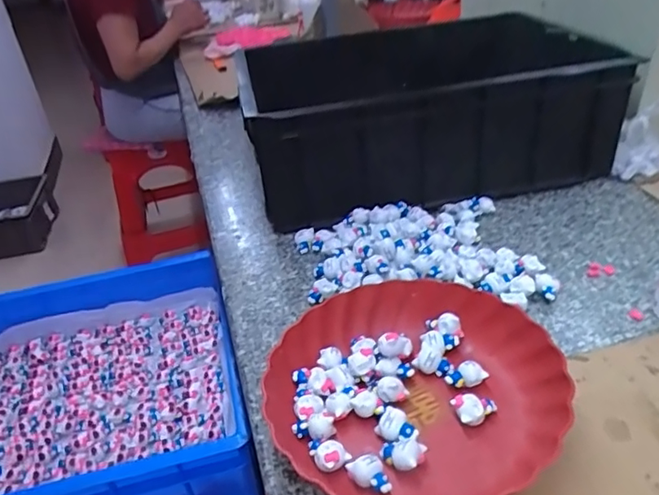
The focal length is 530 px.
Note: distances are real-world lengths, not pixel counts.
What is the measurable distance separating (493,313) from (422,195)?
0.254 m

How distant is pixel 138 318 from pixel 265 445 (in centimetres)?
53.1

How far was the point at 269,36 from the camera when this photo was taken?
1.579 m

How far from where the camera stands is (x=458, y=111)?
0.647 m

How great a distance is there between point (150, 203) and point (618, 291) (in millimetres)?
2213

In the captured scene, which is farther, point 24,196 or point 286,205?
point 24,196

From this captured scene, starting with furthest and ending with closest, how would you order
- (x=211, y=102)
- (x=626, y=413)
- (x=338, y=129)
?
(x=211, y=102), (x=338, y=129), (x=626, y=413)

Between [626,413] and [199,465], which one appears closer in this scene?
[626,413]

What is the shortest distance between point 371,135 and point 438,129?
3.23 inches

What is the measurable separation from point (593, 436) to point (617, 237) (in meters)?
0.316

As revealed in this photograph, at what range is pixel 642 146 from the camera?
2.473 feet

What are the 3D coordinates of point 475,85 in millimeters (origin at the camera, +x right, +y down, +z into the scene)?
(173, -192, 635)

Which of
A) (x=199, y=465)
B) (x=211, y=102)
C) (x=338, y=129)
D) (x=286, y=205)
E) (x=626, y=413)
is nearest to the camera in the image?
(x=626, y=413)

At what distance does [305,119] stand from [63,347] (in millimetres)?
581

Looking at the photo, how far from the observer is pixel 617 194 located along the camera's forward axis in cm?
73.5

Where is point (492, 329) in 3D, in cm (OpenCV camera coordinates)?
(15.3, 7.7, 50.3)

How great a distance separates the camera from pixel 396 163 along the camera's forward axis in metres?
0.695

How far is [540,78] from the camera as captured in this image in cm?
62.9

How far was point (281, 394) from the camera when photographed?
0.456 metres

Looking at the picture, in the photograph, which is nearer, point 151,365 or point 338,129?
point 338,129

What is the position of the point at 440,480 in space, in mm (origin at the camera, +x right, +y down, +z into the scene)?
(85, 178, 409)

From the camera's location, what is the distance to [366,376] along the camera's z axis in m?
0.488

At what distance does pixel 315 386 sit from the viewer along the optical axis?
0.485m
